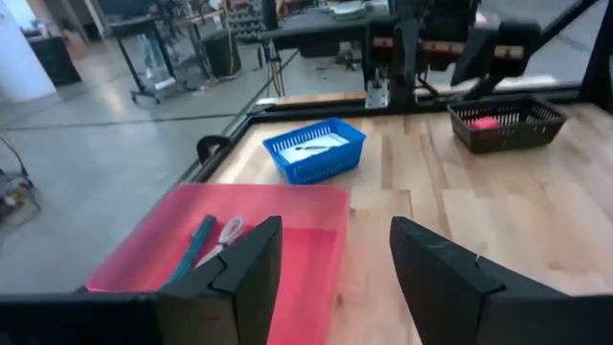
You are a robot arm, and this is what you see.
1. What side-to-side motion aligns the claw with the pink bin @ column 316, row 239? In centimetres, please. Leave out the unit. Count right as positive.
-0.1
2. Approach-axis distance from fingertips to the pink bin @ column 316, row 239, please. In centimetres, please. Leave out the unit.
26.4
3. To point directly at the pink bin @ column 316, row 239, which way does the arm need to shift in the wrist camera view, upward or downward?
down
